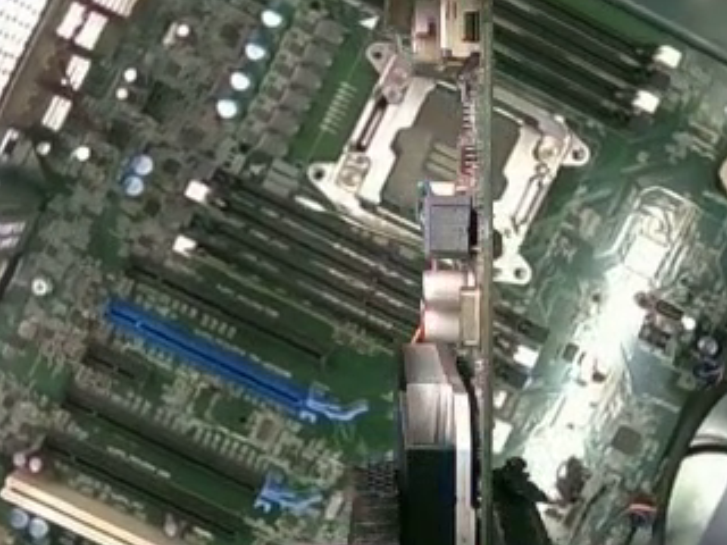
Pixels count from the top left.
the processor socket @ (357, 155) observed depth (metres): 0.366
pixel (562, 169) depth (metres): 0.371
depth of pixel (71, 421) (metres): 0.381
pixel (548, 121) distance to camera (metres): 0.368
pixel (285, 216) depth value (metres): 0.371
pixel (439, 527) observed depth (metres): 0.134
